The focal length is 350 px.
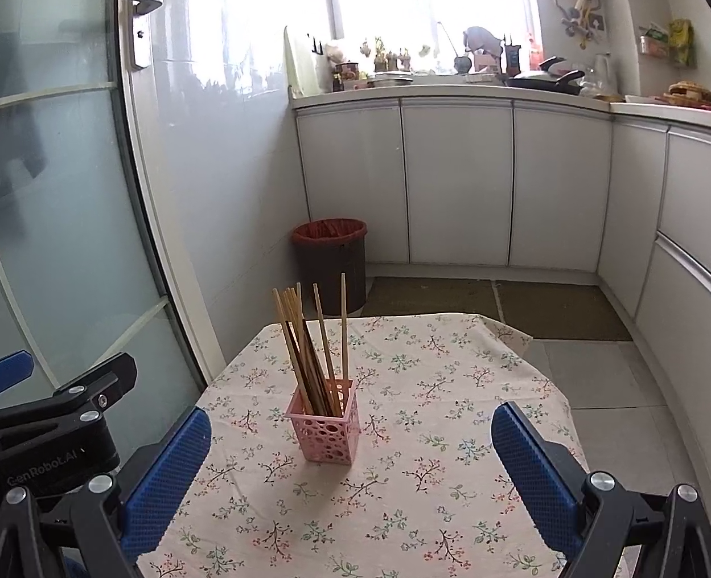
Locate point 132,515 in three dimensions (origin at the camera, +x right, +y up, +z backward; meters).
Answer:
(-0.053, -0.053, -0.058)

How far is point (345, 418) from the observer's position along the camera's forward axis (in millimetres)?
385

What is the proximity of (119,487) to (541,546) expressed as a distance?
1.381 ft

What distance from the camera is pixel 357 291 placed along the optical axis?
127.3 centimetres

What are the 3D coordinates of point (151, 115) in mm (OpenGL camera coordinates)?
(-322, 283, -441)

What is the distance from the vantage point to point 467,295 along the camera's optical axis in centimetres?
129.9

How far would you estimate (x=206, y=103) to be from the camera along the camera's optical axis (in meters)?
0.728

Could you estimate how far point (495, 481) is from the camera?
0.374 m

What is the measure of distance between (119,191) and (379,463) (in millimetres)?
540

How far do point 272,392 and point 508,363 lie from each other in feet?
1.366

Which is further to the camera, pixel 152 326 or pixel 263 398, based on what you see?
pixel 263 398

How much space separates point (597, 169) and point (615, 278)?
1.343 feet

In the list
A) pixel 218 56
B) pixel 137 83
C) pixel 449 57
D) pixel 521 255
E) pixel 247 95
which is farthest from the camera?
pixel 449 57

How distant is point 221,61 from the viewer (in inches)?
29.51

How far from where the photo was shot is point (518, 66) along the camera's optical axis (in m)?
1.331

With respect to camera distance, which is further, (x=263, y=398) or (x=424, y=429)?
(x=263, y=398)

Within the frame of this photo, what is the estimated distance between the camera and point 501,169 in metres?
1.139
